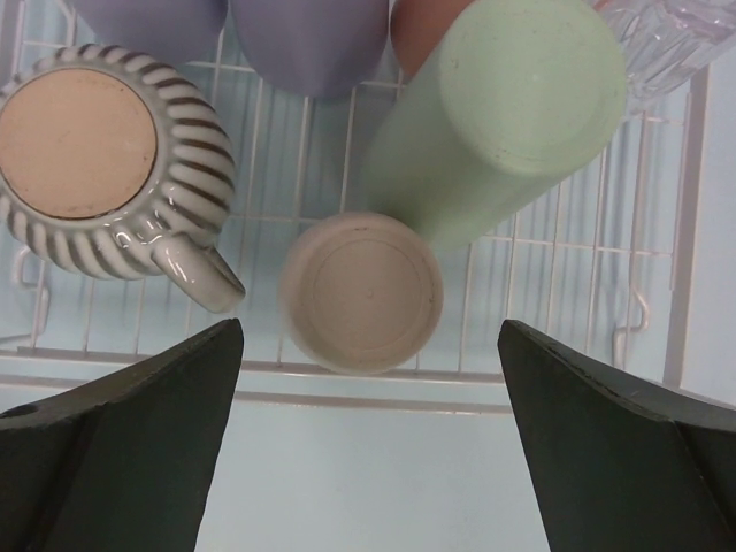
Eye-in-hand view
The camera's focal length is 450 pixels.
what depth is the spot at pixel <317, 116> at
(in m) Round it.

0.29

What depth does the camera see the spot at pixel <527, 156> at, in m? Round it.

0.13

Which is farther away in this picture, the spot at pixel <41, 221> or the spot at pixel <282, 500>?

spot at pixel <282, 500>

